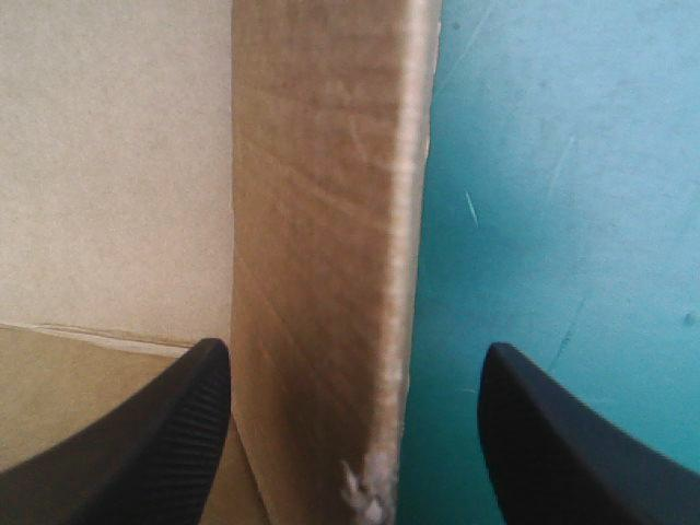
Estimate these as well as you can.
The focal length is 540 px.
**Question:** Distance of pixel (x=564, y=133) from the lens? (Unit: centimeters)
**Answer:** 16.6 centimeters

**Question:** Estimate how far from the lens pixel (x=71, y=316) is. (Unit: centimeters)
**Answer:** 20.3 centimeters

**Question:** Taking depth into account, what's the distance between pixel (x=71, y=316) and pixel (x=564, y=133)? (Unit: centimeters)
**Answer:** 18.3 centimeters

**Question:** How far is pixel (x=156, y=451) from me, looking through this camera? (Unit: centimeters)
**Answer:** 8.1 centimeters

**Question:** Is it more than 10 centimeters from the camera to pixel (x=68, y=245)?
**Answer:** yes

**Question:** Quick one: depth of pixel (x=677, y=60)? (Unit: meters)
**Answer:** 0.156 meters

